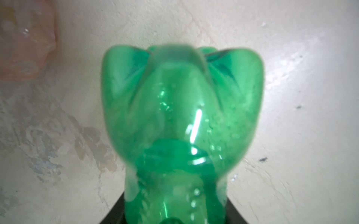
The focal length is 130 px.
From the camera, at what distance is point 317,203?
0.138m

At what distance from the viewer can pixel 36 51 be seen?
9.0 cm

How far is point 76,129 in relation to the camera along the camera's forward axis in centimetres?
13.3

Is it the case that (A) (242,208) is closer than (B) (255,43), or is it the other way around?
(B) (255,43)

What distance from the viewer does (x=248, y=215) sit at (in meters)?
0.154

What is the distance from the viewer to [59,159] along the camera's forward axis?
151 millimetres

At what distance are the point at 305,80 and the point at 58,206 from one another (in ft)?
1.061

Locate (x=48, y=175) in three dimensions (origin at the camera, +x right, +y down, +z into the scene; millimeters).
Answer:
(-160, 81, 162)

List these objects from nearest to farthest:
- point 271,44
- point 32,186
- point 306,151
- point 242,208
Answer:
point 271,44 < point 306,151 < point 242,208 < point 32,186

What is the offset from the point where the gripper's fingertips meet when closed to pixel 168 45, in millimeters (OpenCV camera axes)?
(-2, -97, 3)

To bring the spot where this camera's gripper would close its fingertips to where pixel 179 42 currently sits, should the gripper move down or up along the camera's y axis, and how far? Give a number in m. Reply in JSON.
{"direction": "up", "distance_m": 0.098}

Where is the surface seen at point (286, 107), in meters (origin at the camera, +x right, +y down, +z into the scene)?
(0.096, -0.001, 0.106)

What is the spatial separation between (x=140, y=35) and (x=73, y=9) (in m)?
0.053

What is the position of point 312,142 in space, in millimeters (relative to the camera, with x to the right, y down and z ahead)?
(127, 29, 114)

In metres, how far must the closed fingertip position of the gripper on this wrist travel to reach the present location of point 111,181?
0.103

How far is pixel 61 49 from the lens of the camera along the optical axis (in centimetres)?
10.5

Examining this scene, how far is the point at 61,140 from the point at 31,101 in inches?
1.80

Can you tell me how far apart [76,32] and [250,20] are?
13.2 centimetres

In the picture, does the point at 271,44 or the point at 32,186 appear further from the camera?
the point at 32,186

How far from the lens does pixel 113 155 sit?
0.141 m

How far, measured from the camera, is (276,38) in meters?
0.090

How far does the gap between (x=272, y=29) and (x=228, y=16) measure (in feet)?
0.106

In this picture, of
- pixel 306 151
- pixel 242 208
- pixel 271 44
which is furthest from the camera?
pixel 242 208

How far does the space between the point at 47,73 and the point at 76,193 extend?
0.149 meters

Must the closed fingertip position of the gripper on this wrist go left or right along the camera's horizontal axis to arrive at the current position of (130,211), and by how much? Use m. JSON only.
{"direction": "left", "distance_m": 0.020}

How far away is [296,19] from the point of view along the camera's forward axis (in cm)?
8.5

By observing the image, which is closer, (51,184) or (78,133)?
(78,133)
